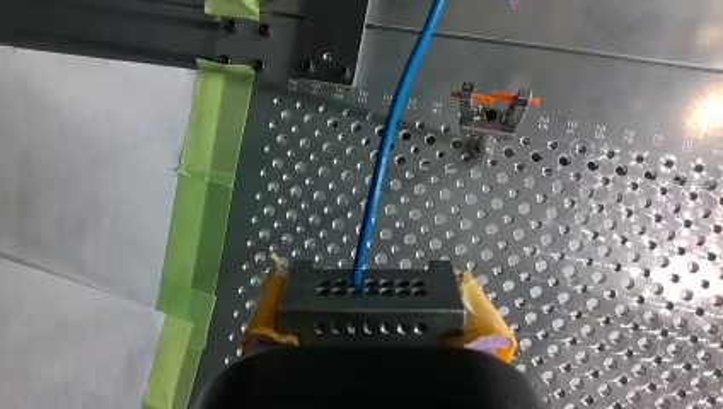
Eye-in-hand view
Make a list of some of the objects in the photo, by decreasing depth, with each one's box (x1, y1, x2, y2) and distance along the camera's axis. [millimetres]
white paper sheet: [0, 259, 164, 409], 468 mm
white paper sheet: [0, 46, 196, 307], 458 mm
black metal plate: [0, 0, 218, 68], 450 mm
green tape: [143, 61, 254, 409], 433 mm
metal bracket with orange rod: [452, 82, 541, 157], 275 mm

